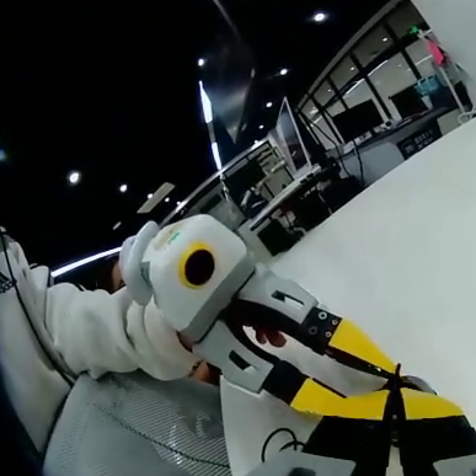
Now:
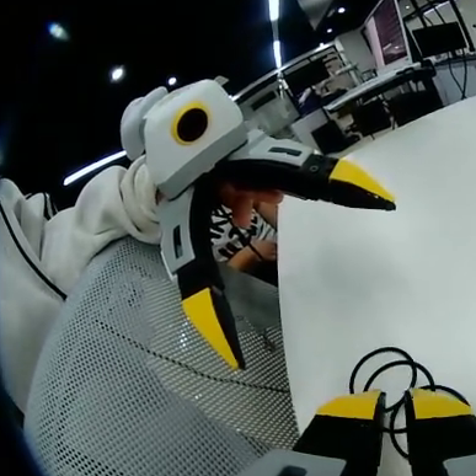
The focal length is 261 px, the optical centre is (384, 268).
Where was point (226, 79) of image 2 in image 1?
[173, 185]
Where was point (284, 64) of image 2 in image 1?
[224, 166]
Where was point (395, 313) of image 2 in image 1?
hidden
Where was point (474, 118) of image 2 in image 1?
[360, 213]
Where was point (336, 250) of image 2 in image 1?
hidden
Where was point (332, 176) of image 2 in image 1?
moved
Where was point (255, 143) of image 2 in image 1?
moved
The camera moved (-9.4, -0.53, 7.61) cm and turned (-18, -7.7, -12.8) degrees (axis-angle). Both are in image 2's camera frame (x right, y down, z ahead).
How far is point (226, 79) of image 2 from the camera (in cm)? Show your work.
Same point in image 1: (173, 185)
Lens distortion: too large to triangulate
Depth: about 336.2 cm
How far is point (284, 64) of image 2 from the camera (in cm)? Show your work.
Same point in image 1: (224, 166)
Lens distortion: too large to triangulate
Depth: about 371.6 cm
